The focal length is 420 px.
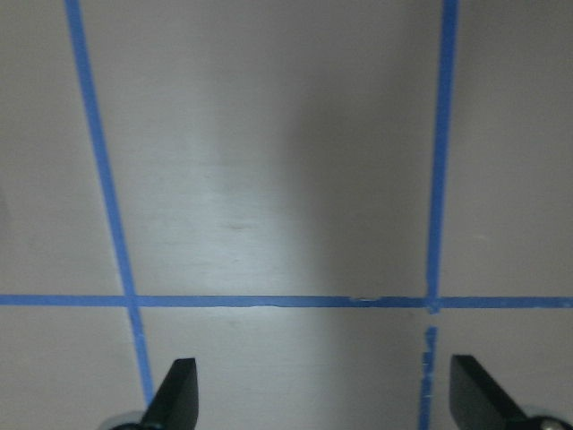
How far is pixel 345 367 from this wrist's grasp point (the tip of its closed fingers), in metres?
0.20

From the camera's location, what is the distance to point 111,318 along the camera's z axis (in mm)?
341

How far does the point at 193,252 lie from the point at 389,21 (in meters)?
0.21

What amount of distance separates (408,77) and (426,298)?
0.17 meters

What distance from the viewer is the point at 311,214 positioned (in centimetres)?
30.6

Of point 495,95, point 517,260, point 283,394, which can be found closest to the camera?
point 495,95

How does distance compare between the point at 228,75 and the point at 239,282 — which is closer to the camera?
the point at 228,75

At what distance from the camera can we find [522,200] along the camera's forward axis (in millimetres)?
297

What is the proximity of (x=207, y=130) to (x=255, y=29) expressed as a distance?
7.3 cm

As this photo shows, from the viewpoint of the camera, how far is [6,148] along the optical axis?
29.8cm

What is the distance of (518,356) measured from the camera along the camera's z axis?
1.113 feet

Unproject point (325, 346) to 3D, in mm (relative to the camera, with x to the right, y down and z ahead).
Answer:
(30, 107, 342)

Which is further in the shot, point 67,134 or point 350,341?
point 350,341

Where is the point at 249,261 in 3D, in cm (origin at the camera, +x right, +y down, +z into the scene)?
(-3.0, 3.4, 32.0)

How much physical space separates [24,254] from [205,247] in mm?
144

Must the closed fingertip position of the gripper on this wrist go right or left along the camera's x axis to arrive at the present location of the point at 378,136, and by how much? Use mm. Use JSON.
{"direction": "right", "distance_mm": 49}

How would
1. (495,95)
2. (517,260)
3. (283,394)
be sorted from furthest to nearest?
(283,394), (517,260), (495,95)

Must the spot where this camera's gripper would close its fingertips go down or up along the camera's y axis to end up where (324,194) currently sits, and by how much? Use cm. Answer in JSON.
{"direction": "up", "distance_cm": 7.3}

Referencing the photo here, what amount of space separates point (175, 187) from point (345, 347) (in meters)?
0.19

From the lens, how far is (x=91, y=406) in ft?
1.22

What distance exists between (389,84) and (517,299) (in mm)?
194

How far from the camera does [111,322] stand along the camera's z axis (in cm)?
34.2

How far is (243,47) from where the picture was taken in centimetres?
27.1

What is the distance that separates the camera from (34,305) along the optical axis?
13.35 inches

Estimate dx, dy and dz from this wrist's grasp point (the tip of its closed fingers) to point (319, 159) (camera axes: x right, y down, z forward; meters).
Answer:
(0.009, -0.098, 0.133)

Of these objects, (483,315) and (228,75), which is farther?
(483,315)

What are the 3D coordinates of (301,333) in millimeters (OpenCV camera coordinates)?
(10, 96, 339)
